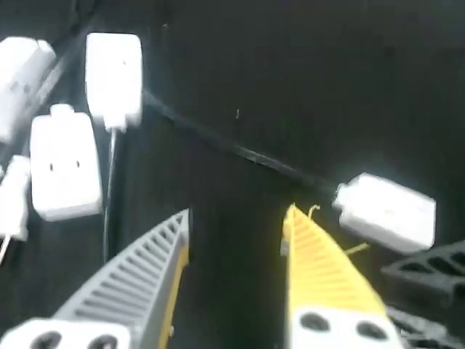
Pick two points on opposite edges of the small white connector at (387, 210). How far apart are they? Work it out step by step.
Real size ≈ 3.4 cm
Opposite edges: (375, 240), (398, 185)
Size in the image = √((398 - 375)² + (240 - 185)²) = 60 px
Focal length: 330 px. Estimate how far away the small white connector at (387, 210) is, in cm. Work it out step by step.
Distance = focal length · real size / size in the image = 330 · 3.4 / 60 = 18.7 cm
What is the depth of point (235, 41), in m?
0.264
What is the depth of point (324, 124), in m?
0.243
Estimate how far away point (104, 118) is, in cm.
19.0
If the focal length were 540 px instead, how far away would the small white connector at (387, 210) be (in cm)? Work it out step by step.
Distance = focal length · real size / size in the image = 540 · 3.4 / 60 = 30.6 cm
